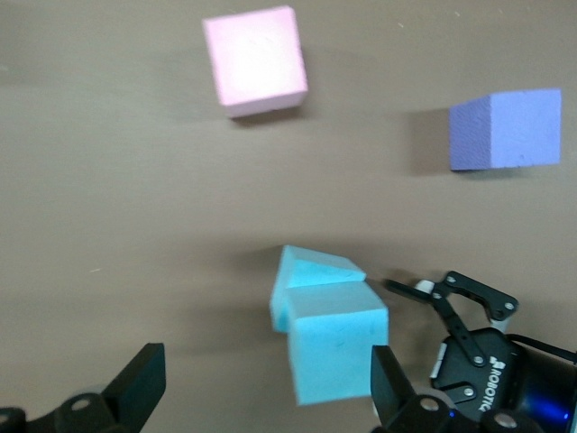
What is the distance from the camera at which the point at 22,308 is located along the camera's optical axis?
30.7 cm

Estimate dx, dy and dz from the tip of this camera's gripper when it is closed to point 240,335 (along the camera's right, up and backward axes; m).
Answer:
(-0.038, -0.047, -0.167)

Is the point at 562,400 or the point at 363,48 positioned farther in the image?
the point at 363,48

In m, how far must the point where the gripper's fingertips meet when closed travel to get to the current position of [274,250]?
0.16

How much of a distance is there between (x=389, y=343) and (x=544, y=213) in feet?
0.67

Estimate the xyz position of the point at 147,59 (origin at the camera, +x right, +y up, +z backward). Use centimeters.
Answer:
(-12.1, 13.4, -29.1)

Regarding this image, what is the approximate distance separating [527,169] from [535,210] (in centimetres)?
4.3

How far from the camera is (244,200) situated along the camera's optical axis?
0.32m

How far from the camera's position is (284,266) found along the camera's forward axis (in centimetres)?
30.3

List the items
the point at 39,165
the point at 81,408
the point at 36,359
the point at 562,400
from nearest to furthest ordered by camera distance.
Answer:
1. the point at 81,408
2. the point at 562,400
3. the point at 39,165
4. the point at 36,359

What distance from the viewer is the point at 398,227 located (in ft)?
1.09

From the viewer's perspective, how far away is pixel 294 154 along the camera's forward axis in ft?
1.03

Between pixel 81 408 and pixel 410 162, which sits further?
pixel 410 162

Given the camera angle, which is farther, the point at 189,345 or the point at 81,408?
the point at 189,345

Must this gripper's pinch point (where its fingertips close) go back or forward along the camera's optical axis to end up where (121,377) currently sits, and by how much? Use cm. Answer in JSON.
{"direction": "back", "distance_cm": 4.5}

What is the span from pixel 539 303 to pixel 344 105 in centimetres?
28.7

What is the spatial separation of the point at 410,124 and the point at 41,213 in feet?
1.10

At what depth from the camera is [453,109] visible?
0.31 meters

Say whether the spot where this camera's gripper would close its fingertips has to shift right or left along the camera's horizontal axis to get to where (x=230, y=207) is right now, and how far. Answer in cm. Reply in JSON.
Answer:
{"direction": "left", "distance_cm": 4.4}

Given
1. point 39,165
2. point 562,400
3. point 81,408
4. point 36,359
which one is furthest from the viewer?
point 36,359

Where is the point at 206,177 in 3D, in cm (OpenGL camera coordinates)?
(-7.5, 3.8, -30.8)

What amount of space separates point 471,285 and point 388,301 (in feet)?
0.31

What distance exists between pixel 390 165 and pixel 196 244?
19.3 centimetres

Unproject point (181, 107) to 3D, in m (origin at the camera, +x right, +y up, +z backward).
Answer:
(-0.094, 0.097, -0.299)

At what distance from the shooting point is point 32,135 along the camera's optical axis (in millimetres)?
289

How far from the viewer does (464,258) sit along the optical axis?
0.34 metres

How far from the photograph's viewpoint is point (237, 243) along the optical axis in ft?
1.05
